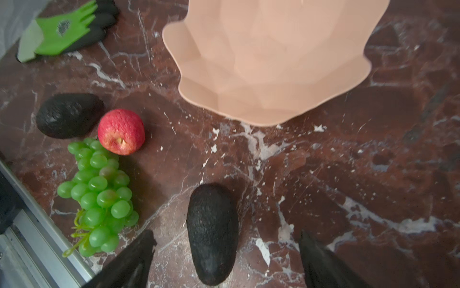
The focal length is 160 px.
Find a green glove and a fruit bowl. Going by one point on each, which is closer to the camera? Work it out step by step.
Green glove: at (63, 33), depth: about 34.8 cm
Fruit bowl: at (266, 57), depth: about 24.8 cm
Depths: 24.8 < 34.8
Closer: fruit bowl
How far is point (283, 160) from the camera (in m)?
0.21
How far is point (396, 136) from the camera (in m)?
0.19
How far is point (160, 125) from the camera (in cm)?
26.2
